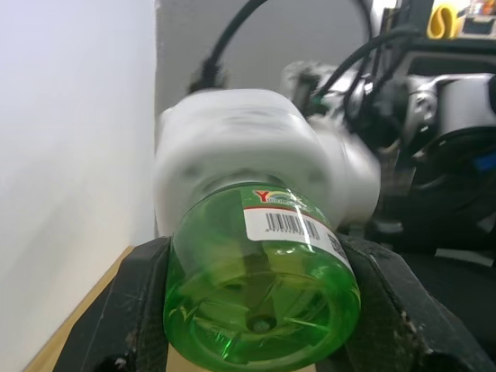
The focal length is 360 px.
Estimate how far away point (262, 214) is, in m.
0.077
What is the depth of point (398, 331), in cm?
6.3
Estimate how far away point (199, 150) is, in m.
0.101
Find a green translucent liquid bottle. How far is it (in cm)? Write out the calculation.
Location: (263, 297)
Opposite edges: (169, 272), (358, 289)
Apparent span = √((358 - 169)² + (289 - 272)²) = 190 px
Real span ≈ 4.0 cm
Depth = focal length · real span / apparent span = 360 · 4.0 / 190 = 7.6 cm
